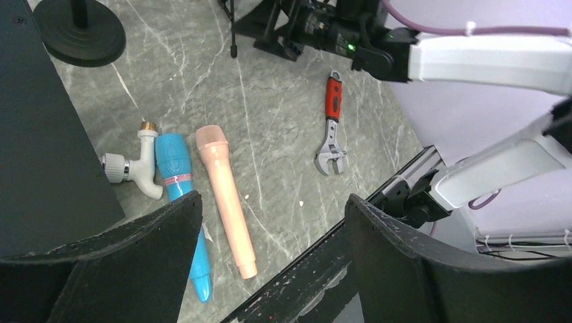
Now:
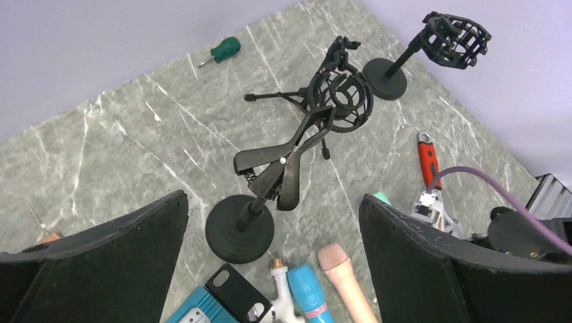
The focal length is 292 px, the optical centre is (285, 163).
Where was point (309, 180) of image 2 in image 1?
[209, 69]
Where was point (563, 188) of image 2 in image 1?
[440, 160]
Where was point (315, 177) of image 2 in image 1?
[216, 69]
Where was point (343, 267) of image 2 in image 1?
[217, 146]
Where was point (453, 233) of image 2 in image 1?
[339, 161]
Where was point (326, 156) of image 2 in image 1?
[234, 54]
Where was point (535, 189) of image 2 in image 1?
[419, 153]
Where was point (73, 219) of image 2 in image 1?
out of view
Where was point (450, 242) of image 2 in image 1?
on the gripper
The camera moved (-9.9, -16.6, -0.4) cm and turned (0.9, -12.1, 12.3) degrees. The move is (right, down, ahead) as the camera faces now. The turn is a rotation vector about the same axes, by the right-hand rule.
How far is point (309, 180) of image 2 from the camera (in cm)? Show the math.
In image 1: (209, 69)
Lens distortion: small
With the camera's turn undone = (209, 69) rotated by (-0.9, 12.1, -12.3) degrees = (255, 89)
Parallax in y = 89 - 180 = -91 px
Pixels from centre = 89 - 163 = -74 px
Depth = (focal length · move down - pixels from centre · move ahead) / parallax = (292 · (-16.6) - (-74) · (-0.4)) / (-91) = (-4847.2 - 29.6) / (-91) = -4876.8 / (-91) = 53.6 cm
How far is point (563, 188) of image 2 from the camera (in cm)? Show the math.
In image 1: (440, 160)
Lens distortion: small
With the camera's turn undone = (440, 160) rotated by (-0.9, 12.1, -12.3) degrees = (525, 119)
Parallax in y = 119 - 188 = -69 px
Pixels from centre = 119 - 163 = -44 px
Depth = (focal length · move down - pixels from centre · move ahead) / parallax = (292 · (-16.6) - (-44) · (-0.4)) / (-69) = (-4847.2 - 17.6) / (-69) = -4864.8 / (-69) = 70.5 cm
